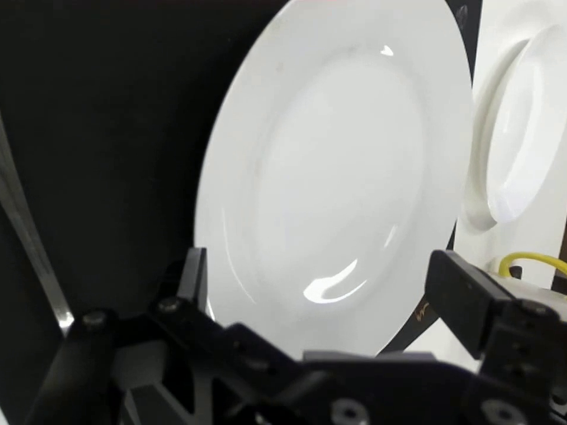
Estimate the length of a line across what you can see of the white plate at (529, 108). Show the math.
Physical span ≈ 20.3 cm
Edges: (493, 218), (558, 25)
Span in the image = √((558 - 493)² + (218 - 25)²) = 204 px
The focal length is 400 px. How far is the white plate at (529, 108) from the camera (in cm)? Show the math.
Distance from the camera = focal length × physical span / span in the image = 400 × 20.3 / 204 = 39.8 cm
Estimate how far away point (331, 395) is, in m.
0.07
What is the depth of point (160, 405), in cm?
20.7
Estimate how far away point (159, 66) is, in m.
0.16
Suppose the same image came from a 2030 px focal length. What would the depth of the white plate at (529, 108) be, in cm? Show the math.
Distance from the camera = focal length × physical span / span in the image = 2030 × 20.3 / 204 = 202.0 cm
